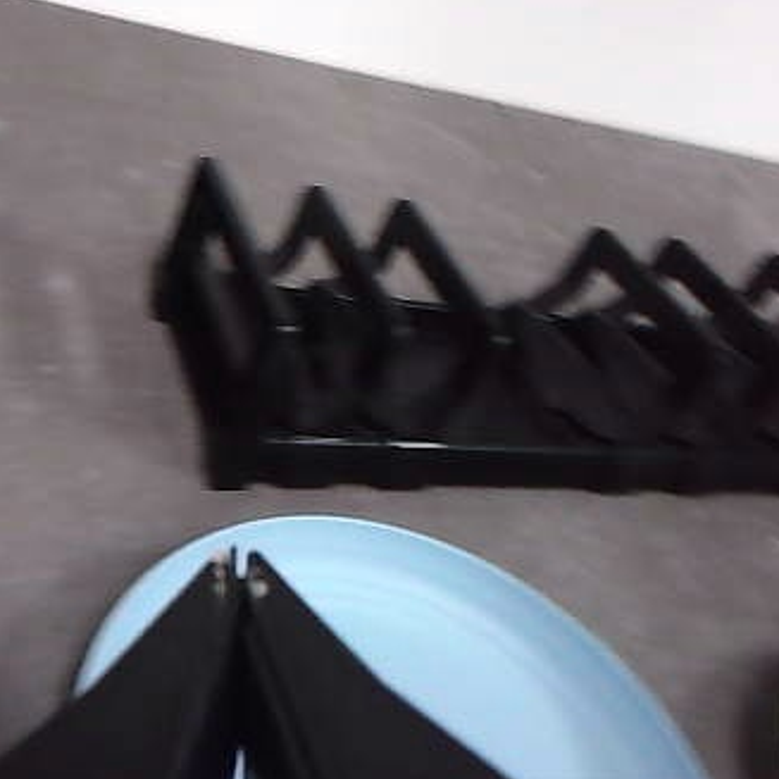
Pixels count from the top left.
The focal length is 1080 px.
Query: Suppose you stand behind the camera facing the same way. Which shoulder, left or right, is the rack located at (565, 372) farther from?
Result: left
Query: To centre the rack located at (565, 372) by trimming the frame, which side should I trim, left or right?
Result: left
